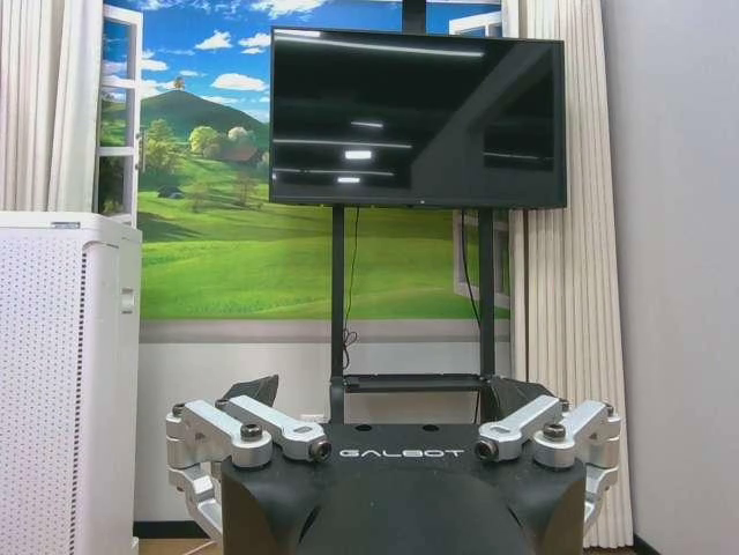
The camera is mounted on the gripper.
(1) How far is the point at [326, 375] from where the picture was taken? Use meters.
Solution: Close to 1.635 m.
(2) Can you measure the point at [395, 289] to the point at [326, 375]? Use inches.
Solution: I get 15.7 in.
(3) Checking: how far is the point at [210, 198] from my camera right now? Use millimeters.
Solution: It's roughly 1645 mm from the lens.
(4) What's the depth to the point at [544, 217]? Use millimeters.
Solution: Roughly 1547 mm from the viewpoint.
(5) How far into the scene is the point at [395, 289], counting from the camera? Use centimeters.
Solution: The depth is 165.3 cm.
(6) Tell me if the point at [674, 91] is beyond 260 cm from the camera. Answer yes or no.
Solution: no
